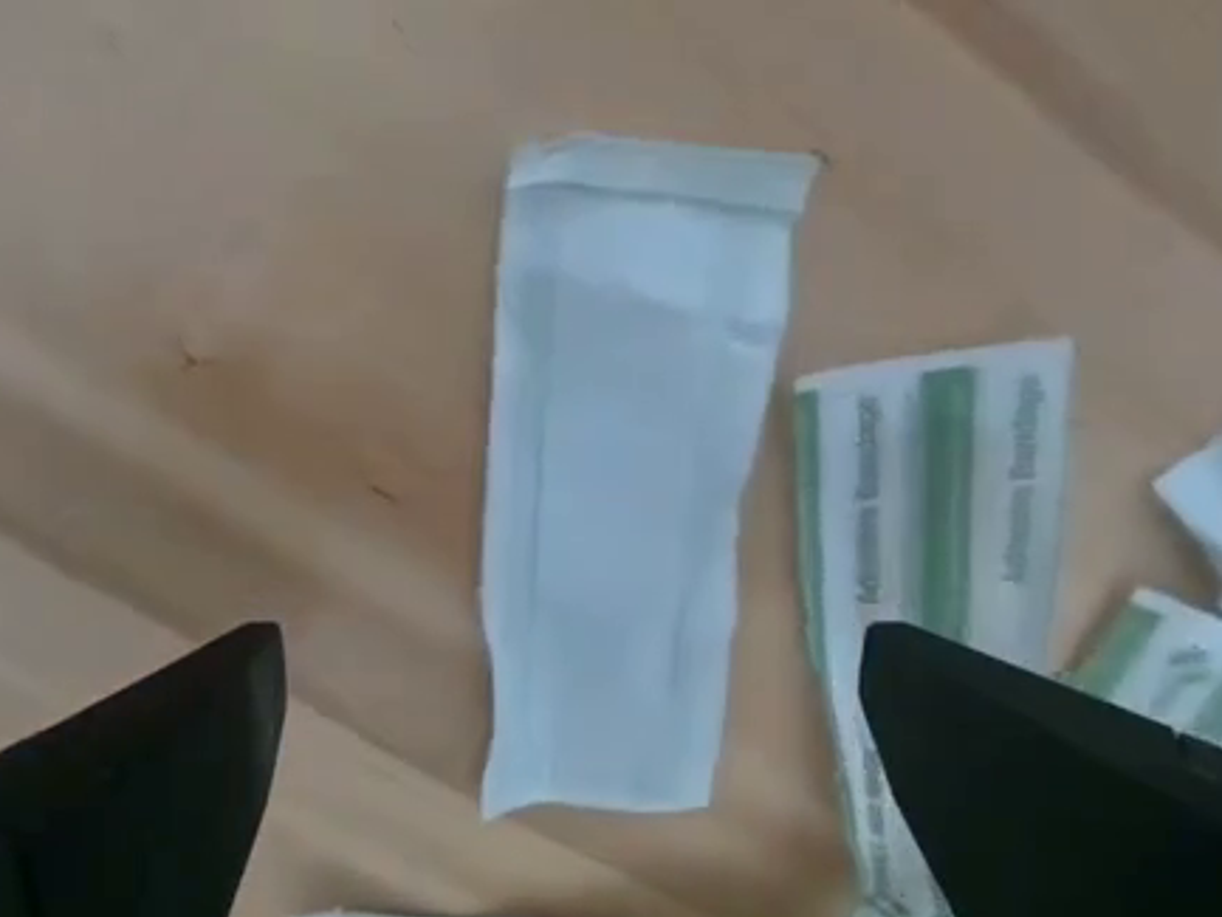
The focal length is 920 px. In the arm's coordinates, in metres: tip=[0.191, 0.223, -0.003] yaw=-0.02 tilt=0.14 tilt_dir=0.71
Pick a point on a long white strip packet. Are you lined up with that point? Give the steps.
Long white strip packet: pixel (929, 433)
Going straight down, the gripper lands at: (571, 636)
Offset right in the picture ≈ 0.044 m
Offset up in the picture ≈ 0.027 m
Picture right, in the arm's axes = (cos(yaw), sin(yaw)) = (cos(-0.02), sin(-0.02)) = (1.000, -0.020)
Picture up, in the arm's axes = (-sin(yaw), cos(yaw)) = (0.020, 1.000)
Move = offset right × picture right + offset up × picture up = 0.044 × (1.000, -0.020) + 0.027 × (0.020, 1.000) = (0.045, 0.026) m
Goal = tip + move = (0.191, 0.223) + (0.045, 0.026) = (0.236, 0.249) m
Distance to move = √(0.045² + 0.026²) = 0.052 m
Lined up (within 0.02 m)? 0.052 ≥ 0.02, so no
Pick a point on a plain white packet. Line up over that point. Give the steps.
Plain white packet: pixel (647, 224)
Going straight down, the gripper lands at: (571, 636)
Offset right in the picture ≈ 0.007 m
Offset up in the picture ≈ 0.052 m
Picture right, in the arm's axes = (cos(yaw), sin(yaw)) = (cos(-0.02), sin(-0.02)) = (1.000, -0.020)
Picture up, in the arm's axes = (-sin(yaw), cos(yaw)) = (0.020, 1.000)
Move = offset right × picture right + offset up × picture up = 0.007 × (1.000, -0.020) + 0.052 × (0.020, 1.000) = (0.008, 0.052) m
Goal = tip + move = (0.191, 0.223) + (0.008, 0.052) = (0.199, 0.275) m
Distance to move = √(0.008² + 0.052²) = 0.053 m
Lined up to begin with (within 0.02 m)? 0.053 ≥ 0.02, so no
